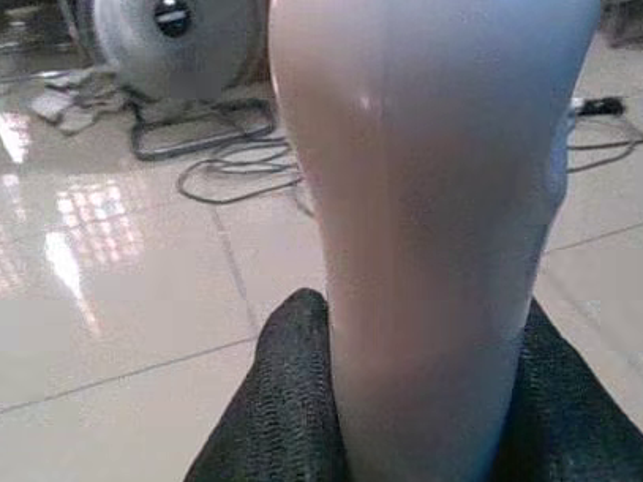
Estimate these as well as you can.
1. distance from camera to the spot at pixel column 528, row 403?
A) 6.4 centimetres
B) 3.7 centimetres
A
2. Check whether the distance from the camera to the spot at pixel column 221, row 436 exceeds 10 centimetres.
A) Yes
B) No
B
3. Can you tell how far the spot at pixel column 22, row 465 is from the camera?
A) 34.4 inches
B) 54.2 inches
A
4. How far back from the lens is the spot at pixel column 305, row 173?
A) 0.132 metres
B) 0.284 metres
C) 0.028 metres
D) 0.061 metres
D
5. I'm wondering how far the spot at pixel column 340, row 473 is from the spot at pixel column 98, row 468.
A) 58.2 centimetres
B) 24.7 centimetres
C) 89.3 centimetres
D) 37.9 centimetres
C
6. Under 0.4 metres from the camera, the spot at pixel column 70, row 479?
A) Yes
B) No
B
